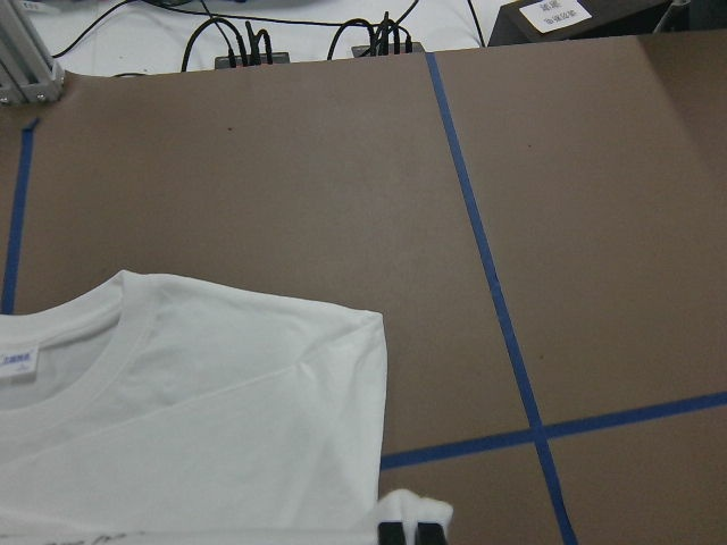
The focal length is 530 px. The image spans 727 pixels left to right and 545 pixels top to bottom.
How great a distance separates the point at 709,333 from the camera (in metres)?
0.446

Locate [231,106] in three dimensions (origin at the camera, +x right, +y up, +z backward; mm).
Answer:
(-133, 163, -521)

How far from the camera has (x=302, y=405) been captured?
1.301ft

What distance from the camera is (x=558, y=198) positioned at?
497 millimetres

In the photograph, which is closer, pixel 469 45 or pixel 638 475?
pixel 638 475

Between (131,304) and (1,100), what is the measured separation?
9.80 inches

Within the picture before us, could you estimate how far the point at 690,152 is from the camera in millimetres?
530

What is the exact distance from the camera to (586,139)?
530 mm

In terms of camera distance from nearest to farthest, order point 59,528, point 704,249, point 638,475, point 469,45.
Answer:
point 59,528 → point 638,475 → point 704,249 → point 469,45

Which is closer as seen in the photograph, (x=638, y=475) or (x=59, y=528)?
(x=59, y=528)

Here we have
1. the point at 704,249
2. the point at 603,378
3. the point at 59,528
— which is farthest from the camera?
the point at 704,249

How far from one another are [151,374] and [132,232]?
130mm

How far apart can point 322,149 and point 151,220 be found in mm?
169

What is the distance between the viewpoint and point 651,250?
1.568ft

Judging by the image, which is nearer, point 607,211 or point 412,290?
point 412,290

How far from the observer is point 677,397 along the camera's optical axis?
0.420m

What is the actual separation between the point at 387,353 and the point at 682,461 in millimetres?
238

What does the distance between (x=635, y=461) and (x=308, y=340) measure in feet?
0.874

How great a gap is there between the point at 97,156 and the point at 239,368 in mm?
249

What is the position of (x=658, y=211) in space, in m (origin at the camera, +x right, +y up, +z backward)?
(0.278, 0.056, -0.497)

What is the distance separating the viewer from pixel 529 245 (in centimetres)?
47.3

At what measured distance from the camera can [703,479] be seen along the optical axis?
39.4 cm

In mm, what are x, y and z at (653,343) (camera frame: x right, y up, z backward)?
(242, -61, -439)
